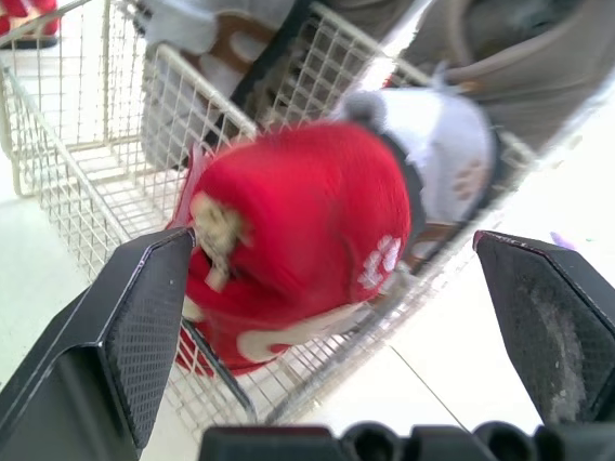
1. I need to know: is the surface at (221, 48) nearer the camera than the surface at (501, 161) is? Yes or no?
No.
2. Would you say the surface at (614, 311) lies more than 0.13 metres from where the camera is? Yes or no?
No.
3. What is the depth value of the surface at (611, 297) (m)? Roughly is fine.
0.07 metres.
